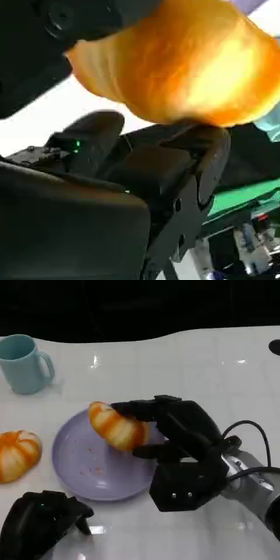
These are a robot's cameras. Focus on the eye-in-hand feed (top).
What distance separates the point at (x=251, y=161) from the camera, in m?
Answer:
Roughly 0.770 m.
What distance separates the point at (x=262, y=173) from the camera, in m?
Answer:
Roughly 0.772 m.
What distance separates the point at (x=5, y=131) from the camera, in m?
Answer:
Roughly 0.356 m.
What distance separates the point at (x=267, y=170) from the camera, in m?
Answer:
Roughly 0.780 m.
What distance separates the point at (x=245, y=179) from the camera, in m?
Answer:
Roughly 0.755 m.
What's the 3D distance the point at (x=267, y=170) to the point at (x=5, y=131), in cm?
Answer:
Roughly 58.5 cm.
